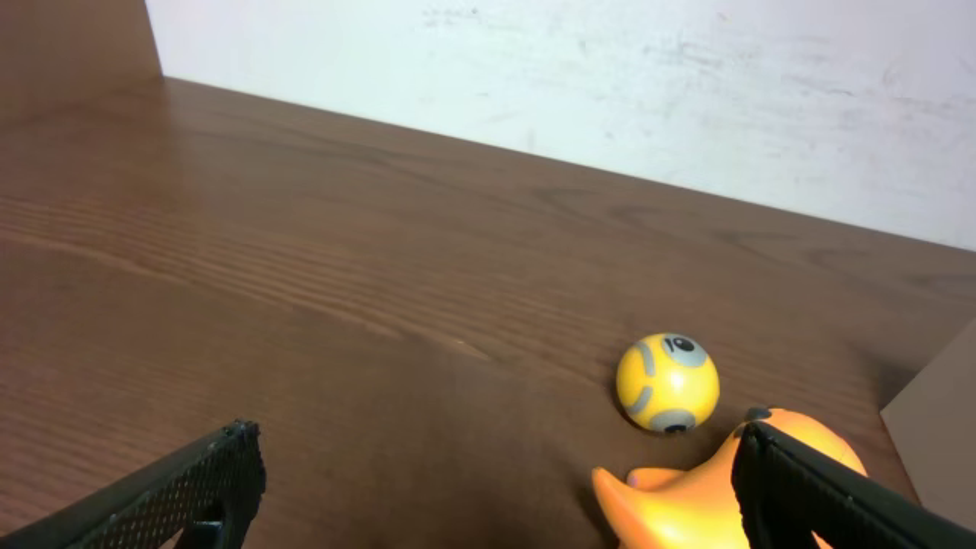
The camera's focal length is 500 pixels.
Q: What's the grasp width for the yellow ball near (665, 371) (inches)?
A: 2.2
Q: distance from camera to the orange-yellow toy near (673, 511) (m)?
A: 0.201
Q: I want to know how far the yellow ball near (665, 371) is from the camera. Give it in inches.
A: 10.8
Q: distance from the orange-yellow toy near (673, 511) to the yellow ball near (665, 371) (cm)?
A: 8.7
